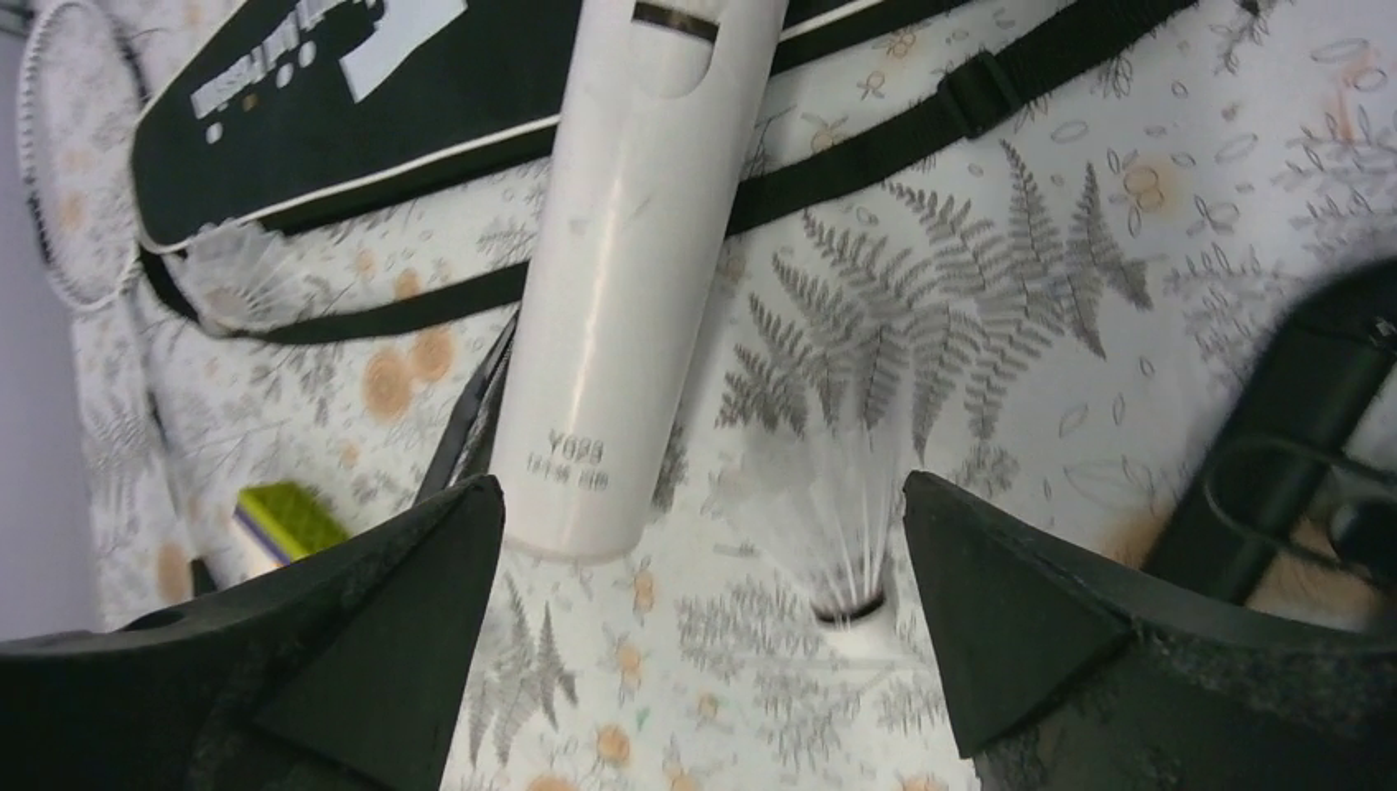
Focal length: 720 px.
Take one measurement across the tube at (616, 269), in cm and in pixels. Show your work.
Physical size ≈ 6.0 cm
Edge pixels: (535, 253), (709, 289)
Size in pixels = √((709 − 535)² + (289 − 253)²) = 178 px
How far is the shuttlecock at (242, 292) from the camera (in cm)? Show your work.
Physical size ≈ 6.2 cm
Edge pixels: (220, 225), (255, 330)
Size in pixels = √((255 − 220)² + (330 − 225)²) = 111 px
Distance = focal length × physical size ÷ size in pixels = 720 × 6.2 ÷ 111 = 40.2 cm
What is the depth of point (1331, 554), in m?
0.18
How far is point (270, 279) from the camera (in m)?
0.42
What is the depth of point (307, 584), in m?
0.09
